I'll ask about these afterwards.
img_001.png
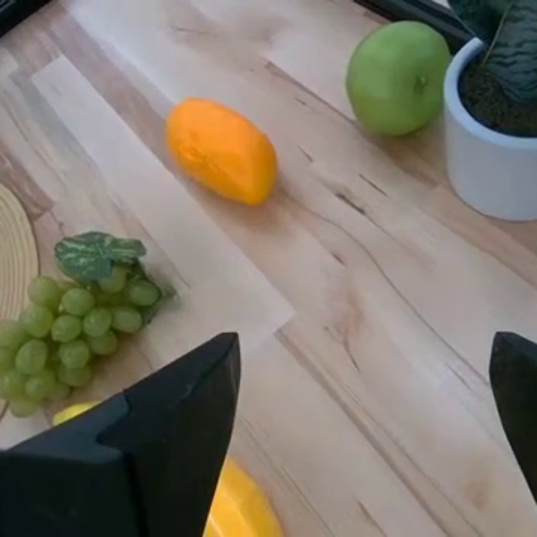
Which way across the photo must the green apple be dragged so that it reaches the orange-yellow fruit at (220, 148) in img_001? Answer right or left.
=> left
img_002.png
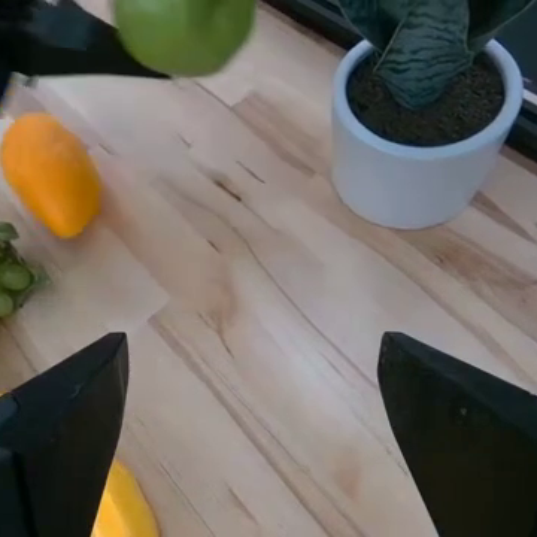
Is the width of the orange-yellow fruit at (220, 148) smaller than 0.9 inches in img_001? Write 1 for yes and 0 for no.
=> 0
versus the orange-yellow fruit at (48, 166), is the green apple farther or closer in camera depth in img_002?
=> closer
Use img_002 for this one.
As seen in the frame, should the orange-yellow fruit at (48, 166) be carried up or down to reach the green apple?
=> up
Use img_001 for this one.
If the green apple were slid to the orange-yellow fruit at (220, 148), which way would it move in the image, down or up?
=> down
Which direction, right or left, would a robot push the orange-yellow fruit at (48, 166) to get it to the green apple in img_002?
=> right
